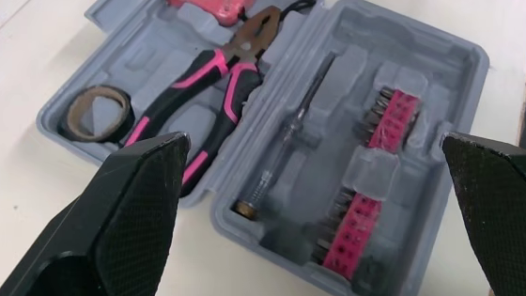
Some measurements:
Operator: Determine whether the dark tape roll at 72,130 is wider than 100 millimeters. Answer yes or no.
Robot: No
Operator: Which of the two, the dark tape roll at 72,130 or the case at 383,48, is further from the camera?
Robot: Given the dark tape roll at 72,130 and the case at 383,48, the farther one from the lens is the case.
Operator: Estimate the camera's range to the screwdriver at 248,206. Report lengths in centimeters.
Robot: From the viewpoint of this photo, the screwdriver at 248,206 is 21.5 centimeters away.
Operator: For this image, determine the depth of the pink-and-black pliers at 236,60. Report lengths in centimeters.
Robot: The pink-and-black pliers at 236,60 appears at a camera distance of 26.5 centimeters.
